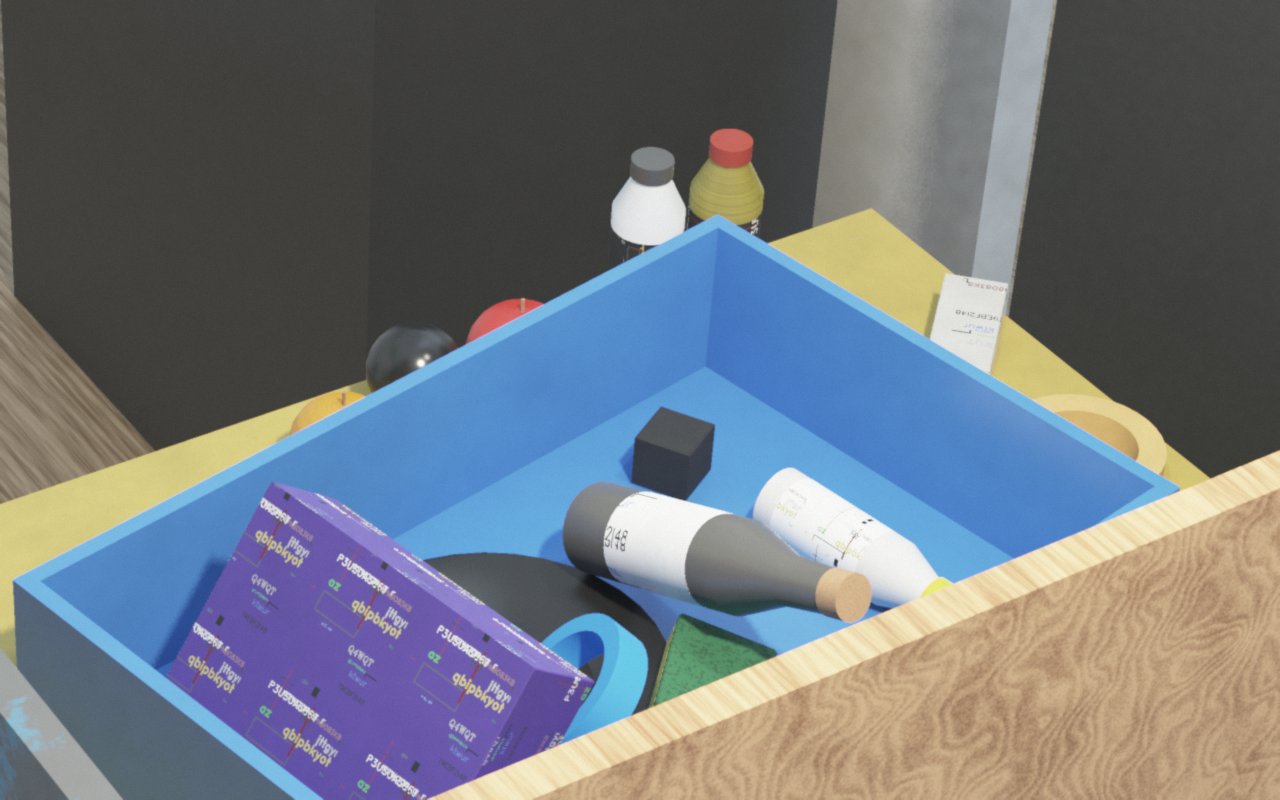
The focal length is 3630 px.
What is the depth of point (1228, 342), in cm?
269.0
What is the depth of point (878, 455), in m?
2.45
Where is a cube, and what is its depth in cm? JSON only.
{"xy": [673, 453], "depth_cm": 239.7}
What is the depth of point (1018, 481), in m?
2.36
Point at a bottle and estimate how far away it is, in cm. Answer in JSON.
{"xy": [845, 538], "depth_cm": 232.9}
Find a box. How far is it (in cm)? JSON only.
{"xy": [367, 661], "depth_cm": 206.8}
